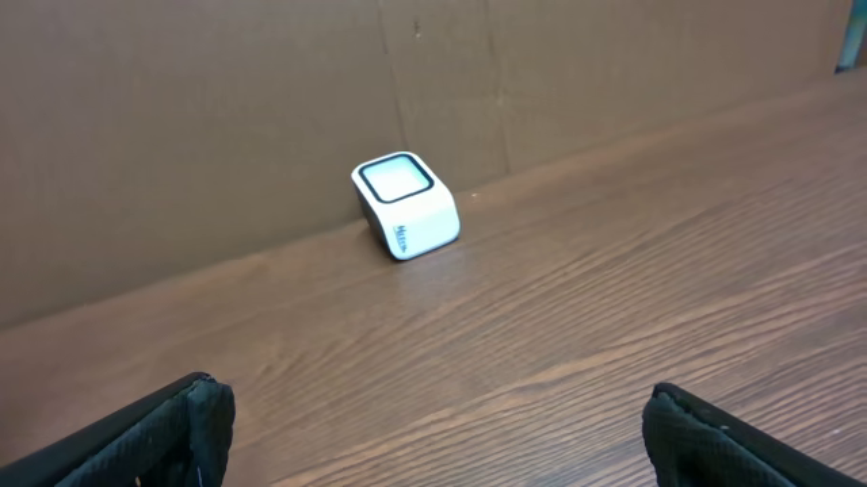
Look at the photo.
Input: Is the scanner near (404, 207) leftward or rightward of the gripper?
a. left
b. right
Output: a.
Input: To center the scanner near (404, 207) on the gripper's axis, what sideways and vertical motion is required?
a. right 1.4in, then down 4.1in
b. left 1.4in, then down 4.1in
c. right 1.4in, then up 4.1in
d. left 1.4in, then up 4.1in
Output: b.
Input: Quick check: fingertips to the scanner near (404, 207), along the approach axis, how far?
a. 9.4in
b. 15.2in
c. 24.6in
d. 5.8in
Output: b.
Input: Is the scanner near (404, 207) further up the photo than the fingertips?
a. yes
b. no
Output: a.
